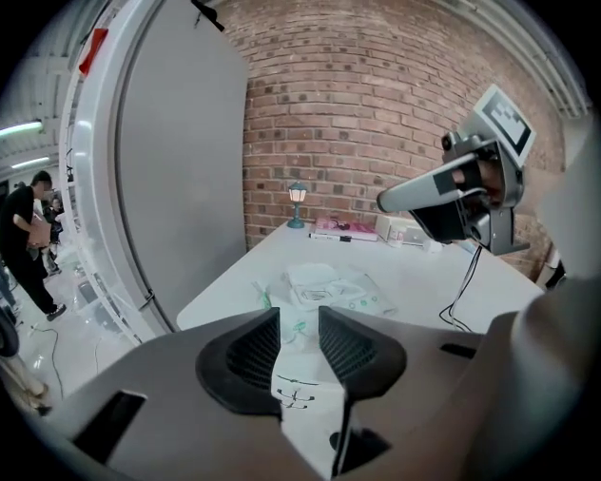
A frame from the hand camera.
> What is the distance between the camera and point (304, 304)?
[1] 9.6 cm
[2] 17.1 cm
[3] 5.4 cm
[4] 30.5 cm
2
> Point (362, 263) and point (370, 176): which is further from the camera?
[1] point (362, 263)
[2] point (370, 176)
2
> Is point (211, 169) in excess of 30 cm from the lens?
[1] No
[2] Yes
2
